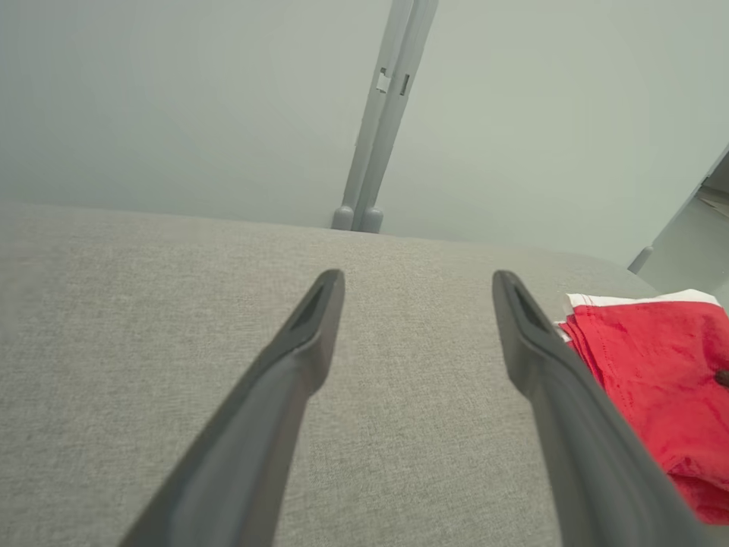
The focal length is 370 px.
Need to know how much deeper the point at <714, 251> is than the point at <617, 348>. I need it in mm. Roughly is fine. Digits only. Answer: 1988
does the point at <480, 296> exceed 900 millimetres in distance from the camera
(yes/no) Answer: no
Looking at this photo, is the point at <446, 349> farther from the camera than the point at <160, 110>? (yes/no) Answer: no
